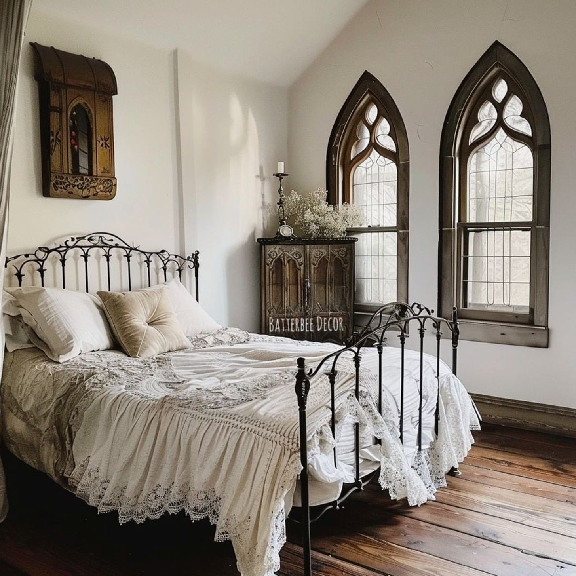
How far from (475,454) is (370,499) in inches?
38.1

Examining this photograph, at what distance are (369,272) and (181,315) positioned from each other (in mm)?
1747

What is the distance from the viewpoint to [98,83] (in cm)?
370

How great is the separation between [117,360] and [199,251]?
4.79ft

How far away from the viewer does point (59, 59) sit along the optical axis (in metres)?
3.48

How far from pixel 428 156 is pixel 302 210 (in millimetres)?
1114

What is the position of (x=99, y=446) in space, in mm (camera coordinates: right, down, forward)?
(-823, 692, 2609)

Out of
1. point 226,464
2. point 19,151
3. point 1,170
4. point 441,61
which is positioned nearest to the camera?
point 226,464

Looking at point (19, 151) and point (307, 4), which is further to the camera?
point (307, 4)

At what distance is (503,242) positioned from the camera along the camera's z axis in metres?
4.24

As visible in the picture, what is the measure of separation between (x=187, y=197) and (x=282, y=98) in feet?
4.76

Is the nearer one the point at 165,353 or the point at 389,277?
the point at 165,353

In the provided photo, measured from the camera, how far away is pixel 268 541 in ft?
6.75

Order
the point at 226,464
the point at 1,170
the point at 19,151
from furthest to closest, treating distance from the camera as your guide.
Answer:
the point at 19,151
the point at 1,170
the point at 226,464

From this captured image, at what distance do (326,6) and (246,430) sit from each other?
136 inches

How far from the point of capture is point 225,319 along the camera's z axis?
471 centimetres

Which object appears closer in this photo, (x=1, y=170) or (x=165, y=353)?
(x=1, y=170)

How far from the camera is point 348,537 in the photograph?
265 centimetres

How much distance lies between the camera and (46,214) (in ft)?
11.7

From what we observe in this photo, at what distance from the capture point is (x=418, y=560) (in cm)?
247

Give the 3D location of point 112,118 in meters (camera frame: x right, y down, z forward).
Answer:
(-1.13, -1.09, 3.82)

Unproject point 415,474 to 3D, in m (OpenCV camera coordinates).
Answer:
(0.58, 0.85, 2.73)

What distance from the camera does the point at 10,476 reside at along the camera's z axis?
10.5ft
